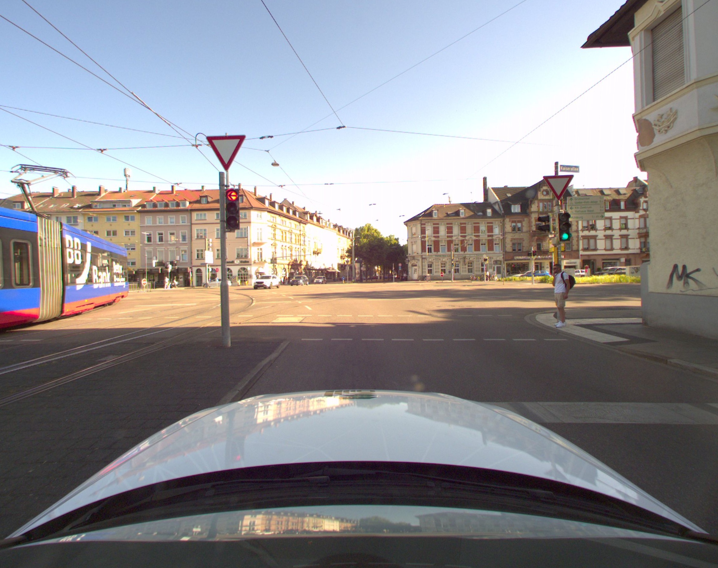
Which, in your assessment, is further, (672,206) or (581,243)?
(581,243)

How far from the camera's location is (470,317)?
10.4 meters

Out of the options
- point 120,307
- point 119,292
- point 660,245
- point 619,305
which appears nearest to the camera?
point 660,245

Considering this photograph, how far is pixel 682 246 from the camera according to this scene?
710cm

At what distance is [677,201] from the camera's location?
7.15m

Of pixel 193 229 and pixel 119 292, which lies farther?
pixel 193 229

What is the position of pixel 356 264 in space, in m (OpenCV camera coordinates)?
(-0.65, -4.12, 65.26)

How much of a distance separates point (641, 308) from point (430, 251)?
5671cm

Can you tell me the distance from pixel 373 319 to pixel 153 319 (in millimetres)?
7493

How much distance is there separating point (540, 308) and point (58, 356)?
14.4m

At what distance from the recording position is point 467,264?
58.1 m

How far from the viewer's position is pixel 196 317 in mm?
10493

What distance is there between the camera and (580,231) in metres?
58.5

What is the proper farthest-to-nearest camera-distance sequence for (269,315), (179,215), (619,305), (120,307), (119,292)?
(179,215)
(119,292)
(120,307)
(619,305)
(269,315)

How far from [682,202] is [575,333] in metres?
3.54

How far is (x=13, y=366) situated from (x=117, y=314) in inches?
317

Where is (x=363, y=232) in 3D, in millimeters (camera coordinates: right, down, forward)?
(844, -11403, 68640)

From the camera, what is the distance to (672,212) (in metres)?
7.27

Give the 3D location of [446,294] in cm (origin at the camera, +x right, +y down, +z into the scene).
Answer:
(546, 60, 1994)

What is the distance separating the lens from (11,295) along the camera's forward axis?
762cm

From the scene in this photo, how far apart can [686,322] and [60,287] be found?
16.6 metres

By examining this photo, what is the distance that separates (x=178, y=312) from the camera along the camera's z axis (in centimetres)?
1222
